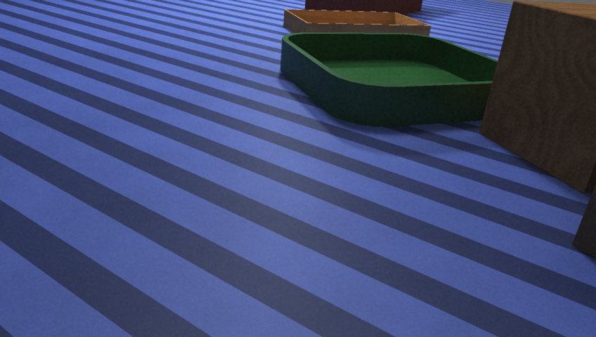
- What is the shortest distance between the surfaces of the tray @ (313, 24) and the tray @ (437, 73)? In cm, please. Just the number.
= 10
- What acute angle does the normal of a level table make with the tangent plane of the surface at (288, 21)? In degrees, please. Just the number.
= 0
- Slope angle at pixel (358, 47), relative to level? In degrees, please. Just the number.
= 90
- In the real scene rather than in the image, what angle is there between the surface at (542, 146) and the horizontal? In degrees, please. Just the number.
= 90
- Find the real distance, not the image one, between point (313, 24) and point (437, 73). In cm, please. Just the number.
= 19
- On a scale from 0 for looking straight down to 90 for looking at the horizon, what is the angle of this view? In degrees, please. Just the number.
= 64
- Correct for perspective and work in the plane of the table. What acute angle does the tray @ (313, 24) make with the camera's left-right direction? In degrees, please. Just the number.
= 18
